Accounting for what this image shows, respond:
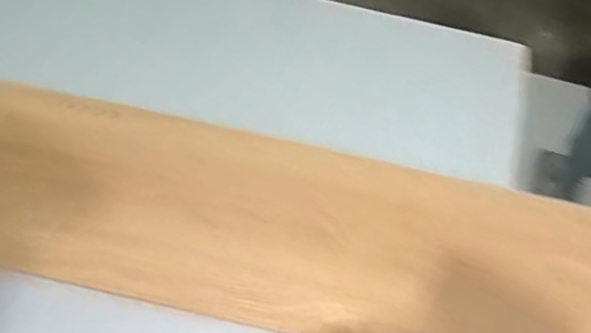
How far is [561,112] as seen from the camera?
802 millimetres

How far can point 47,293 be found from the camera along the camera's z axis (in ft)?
1.697

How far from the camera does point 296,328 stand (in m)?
0.419

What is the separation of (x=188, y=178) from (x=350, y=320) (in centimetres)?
18.2

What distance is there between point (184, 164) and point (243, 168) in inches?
1.96

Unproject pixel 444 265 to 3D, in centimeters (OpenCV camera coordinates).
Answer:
(12.5, 8.2, 42.7)

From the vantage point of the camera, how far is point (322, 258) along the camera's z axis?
1.458 feet

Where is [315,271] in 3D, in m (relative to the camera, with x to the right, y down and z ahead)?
(0.018, 0.088, 0.439)

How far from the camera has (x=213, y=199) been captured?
0.461 metres

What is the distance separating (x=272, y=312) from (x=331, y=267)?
0.200 feet

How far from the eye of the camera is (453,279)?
0.423m

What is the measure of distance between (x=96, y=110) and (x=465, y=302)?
368mm

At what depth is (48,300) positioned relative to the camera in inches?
20.25

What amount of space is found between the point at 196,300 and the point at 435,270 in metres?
0.196

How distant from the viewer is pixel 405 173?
1.526 ft

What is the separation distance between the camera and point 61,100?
51.1 centimetres

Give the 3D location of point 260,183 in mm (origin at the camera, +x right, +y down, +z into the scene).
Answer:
(-28, 16, 469)
